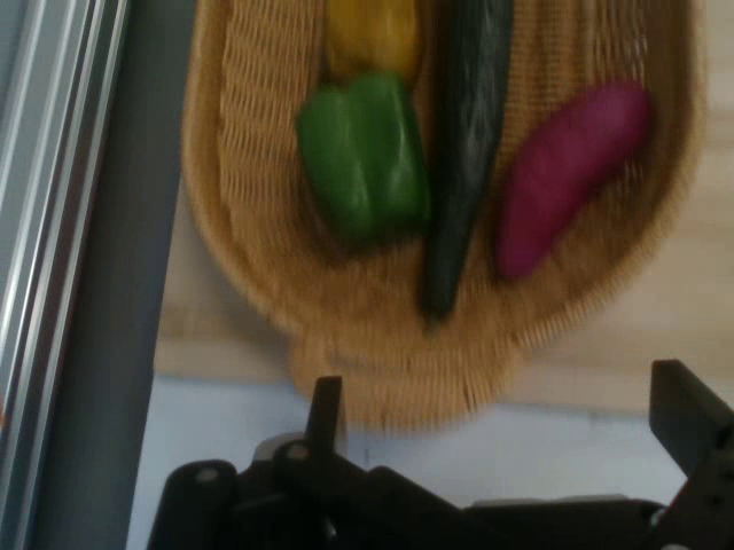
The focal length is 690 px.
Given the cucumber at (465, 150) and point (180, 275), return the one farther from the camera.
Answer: point (180, 275)
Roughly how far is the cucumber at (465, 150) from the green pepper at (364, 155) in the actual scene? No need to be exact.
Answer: ~5 centimeters
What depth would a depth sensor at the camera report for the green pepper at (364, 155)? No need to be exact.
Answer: ~36 centimeters
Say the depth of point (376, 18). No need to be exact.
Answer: ~38 centimeters
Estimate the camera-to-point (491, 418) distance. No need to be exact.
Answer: ~39 centimeters
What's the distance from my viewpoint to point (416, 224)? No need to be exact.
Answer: ~37 centimeters
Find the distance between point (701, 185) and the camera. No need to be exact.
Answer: ~39 centimeters
